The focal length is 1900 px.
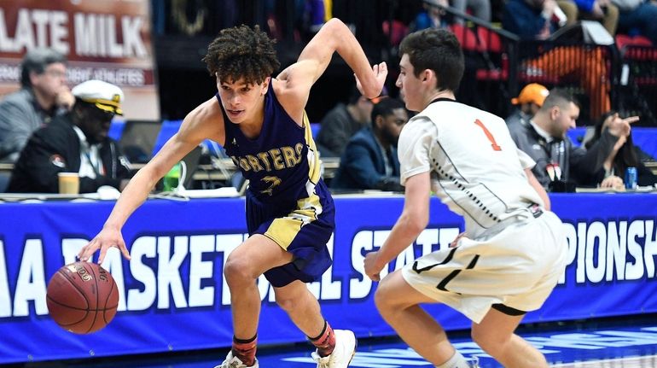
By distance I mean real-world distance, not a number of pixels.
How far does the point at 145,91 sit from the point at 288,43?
3.29m

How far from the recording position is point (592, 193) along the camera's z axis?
15189 millimetres

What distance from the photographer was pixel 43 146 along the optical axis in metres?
13.8

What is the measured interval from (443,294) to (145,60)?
1257 centimetres

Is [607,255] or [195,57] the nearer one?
[607,255]

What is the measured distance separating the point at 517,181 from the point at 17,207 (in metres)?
4.22

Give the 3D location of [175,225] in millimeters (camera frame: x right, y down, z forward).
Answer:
(-987, 269, 12221)

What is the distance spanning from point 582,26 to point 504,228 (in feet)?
56.8

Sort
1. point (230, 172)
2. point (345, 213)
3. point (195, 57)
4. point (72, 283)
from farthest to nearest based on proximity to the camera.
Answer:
point (195, 57) > point (230, 172) > point (345, 213) > point (72, 283)

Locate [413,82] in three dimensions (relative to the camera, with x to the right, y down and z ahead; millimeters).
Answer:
(382, -457, 8535)

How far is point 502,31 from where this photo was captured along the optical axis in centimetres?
2425

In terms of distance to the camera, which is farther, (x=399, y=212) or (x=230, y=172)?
(x=230, y=172)

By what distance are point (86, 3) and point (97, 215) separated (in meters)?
8.13

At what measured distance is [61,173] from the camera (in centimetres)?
1299

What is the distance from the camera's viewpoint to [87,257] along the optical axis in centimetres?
789

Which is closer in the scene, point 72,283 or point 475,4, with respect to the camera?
point 72,283

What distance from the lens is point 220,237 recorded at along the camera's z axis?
12.5 metres

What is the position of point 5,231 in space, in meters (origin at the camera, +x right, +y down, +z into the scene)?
(-1.93, 0.29, 11.33)

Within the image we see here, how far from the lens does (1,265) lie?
37.1 ft

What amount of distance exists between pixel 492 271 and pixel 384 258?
18.1 inches

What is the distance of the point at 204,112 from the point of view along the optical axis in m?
9.20

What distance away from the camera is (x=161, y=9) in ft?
72.6

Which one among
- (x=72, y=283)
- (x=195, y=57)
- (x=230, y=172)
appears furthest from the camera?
(x=195, y=57)
